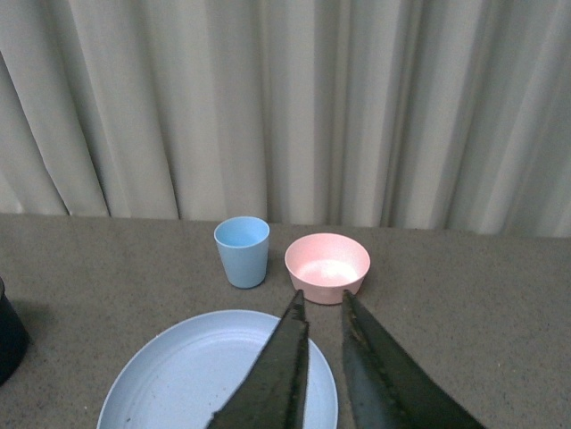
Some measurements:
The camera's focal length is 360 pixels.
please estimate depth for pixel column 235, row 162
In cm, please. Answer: Looks like 61.3 cm.
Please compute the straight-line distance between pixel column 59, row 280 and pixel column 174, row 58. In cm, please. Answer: Estimated: 38.6 cm.
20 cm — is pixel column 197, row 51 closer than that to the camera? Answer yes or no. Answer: no
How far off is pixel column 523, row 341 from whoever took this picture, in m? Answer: Looks like 0.427 m.
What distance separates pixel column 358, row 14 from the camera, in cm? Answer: Around 51.2 cm.
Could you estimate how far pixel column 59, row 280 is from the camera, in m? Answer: It's about 0.544 m away.
